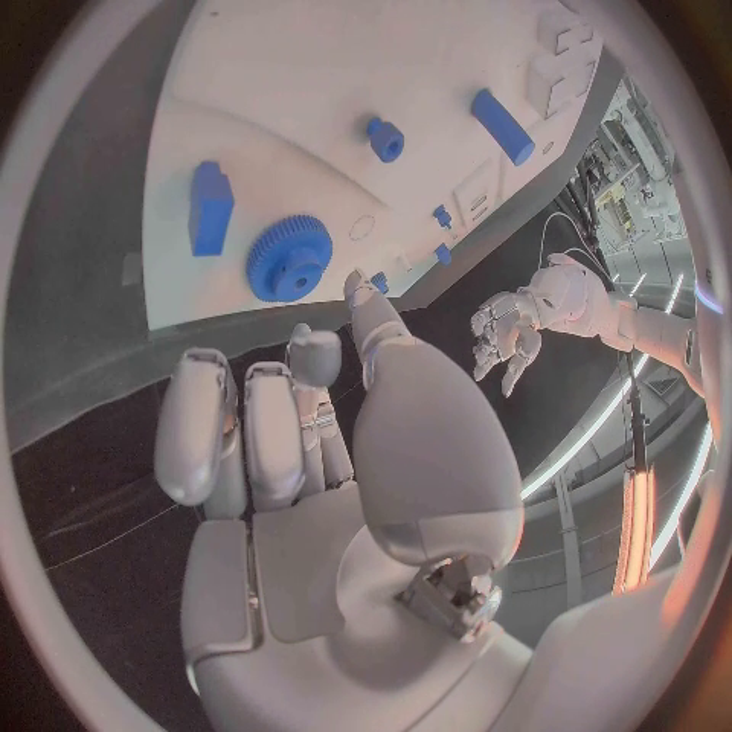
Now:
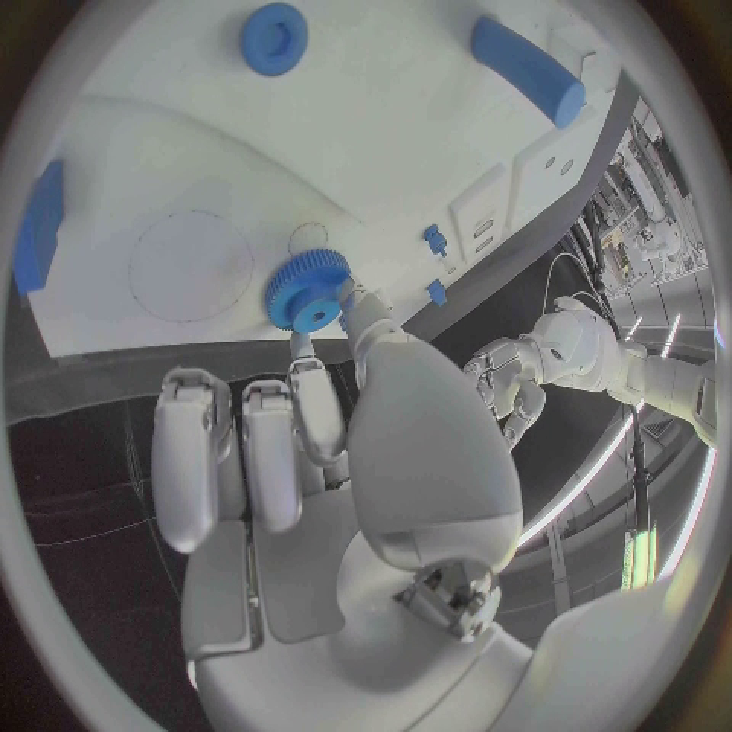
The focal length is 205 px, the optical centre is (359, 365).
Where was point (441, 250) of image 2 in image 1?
[447, 224]
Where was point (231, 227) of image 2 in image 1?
[318, 220]
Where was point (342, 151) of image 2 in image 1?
[394, 177]
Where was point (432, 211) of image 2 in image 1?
[440, 196]
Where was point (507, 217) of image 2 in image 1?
[498, 191]
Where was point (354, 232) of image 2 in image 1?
[388, 218]
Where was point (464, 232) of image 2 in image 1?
[464, 207]
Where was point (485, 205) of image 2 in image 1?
[479, 187]
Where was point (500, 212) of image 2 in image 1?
[492, 189]
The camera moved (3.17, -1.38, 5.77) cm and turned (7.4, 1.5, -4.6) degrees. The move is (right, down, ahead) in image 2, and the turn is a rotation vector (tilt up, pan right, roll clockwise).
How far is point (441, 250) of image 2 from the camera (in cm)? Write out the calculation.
In image 1: (447, 224)
Lens distortion: too large to triangulate
Depth by eye ≈ 14.8 cm
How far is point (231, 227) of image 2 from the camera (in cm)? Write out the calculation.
In image 1: (318, 220)
Lens distortion: too large to triangulate
Depth by eye ≈ 7.3 cm
